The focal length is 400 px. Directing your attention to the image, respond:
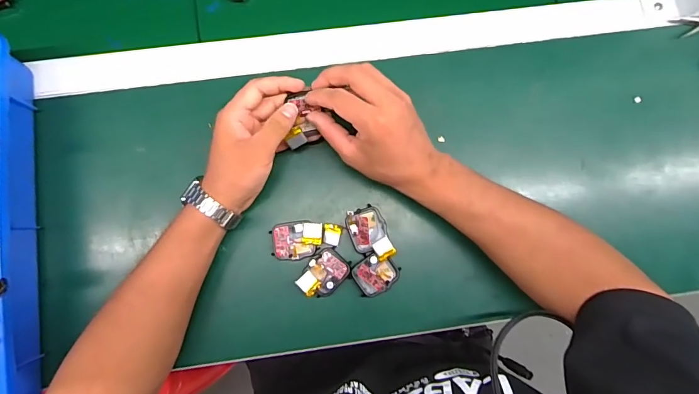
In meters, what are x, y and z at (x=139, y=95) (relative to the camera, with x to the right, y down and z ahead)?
(-0.220, -0.105, 0.417)

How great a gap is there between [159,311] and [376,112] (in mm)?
252

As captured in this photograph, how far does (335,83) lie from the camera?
13.97 inches

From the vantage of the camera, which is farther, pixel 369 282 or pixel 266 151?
pixel 369 282

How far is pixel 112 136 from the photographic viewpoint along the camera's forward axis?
416 mm

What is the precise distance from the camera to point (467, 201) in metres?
0.365

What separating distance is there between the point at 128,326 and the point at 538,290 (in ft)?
1.190

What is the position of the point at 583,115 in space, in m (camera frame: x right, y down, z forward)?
(0.260, -0.090, 0.443)

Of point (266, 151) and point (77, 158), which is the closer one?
point (266, 151)

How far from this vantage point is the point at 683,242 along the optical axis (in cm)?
42.6

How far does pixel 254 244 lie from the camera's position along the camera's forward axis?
1.346ft

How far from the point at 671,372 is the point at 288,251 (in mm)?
324

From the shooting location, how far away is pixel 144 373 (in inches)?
13.84

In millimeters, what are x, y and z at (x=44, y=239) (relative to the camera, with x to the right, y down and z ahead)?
(-311, 43, 407)

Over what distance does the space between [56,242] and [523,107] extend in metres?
0.515

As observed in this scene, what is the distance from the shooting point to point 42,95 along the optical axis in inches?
16.77

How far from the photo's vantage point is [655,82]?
444 mm

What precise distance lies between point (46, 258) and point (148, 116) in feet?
0.580

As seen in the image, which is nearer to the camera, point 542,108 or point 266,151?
point 266,151

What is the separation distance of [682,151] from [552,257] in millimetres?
225

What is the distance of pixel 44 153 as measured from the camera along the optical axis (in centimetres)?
41.6
